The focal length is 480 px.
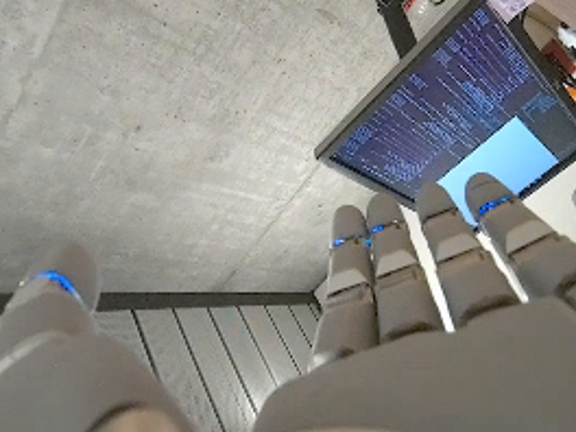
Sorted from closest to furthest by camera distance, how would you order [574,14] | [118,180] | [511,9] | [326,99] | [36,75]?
[574,14]
[511,9]
[36,75]
[118,180]
[326,99]

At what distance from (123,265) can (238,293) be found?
29.70 inches

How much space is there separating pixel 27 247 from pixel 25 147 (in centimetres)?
38.3

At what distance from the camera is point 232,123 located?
1.694 metres

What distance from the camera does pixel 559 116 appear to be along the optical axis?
3.306ft

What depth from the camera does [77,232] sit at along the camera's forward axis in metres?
1.672

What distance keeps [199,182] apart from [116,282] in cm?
53.3

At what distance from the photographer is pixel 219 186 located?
1.883m

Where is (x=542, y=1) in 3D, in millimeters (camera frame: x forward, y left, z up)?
(594, -318, 247)

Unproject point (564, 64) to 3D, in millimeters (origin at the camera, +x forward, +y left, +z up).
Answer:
(1124, -652, 330)

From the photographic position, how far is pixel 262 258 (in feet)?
7.943

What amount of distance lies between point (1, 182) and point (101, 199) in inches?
12.04

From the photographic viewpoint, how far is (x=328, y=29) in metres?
1.634

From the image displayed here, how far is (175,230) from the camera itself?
1.930 metres

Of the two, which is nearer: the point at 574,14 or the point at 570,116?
the point at 574,14

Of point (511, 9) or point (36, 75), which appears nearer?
point (511, 9)

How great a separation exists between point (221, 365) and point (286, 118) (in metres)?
1.011

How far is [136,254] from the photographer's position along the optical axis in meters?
1.895

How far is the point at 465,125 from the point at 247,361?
159.7cm

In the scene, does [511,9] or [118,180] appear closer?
[511,9]

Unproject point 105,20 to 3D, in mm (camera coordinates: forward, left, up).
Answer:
(1237, 462, 457)

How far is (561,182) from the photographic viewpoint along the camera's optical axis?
84.82 inches

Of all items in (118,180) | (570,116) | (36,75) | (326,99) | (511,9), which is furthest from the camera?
(326,99)
